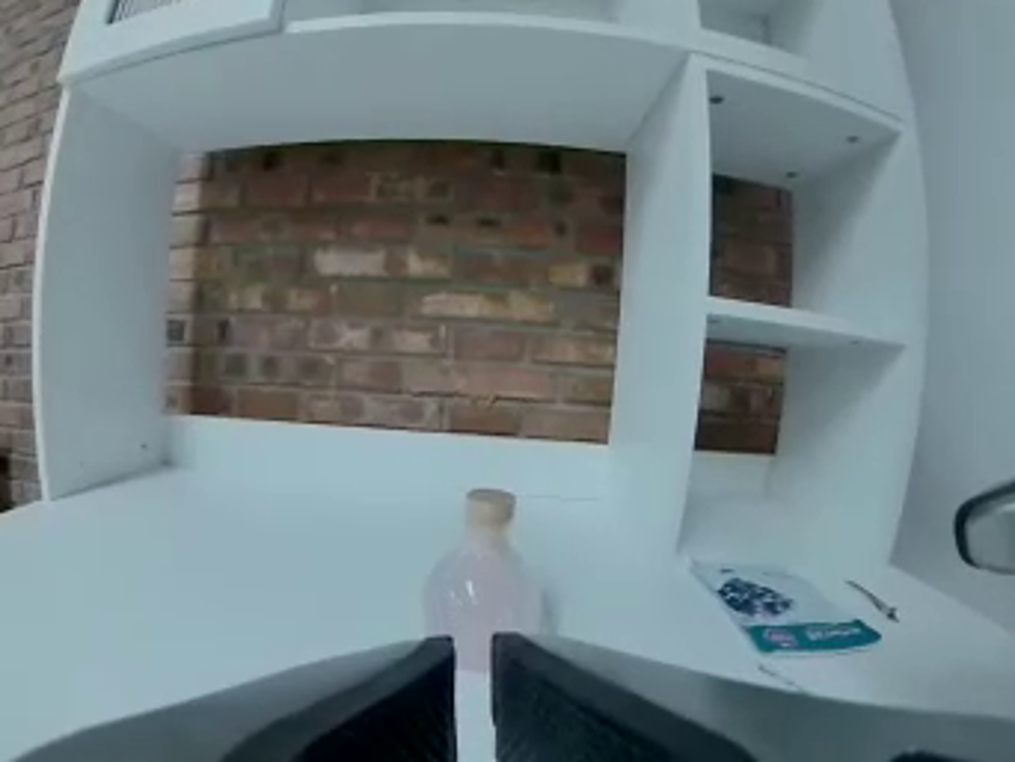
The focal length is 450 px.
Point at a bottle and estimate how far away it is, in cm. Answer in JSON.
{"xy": [485, 594], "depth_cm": 25.7}
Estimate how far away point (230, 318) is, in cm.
69.4
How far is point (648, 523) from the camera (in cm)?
43.1
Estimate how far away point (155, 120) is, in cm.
47.6
